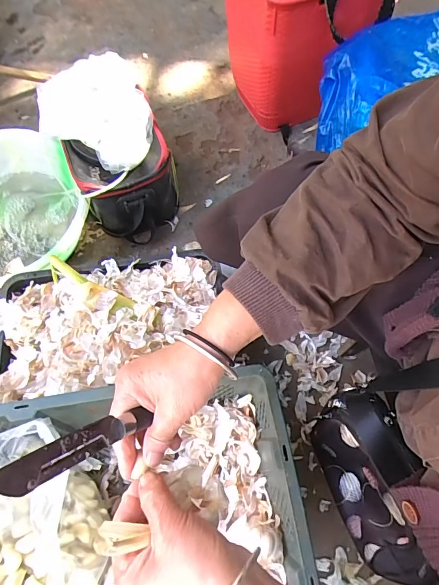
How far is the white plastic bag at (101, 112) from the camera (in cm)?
74.4
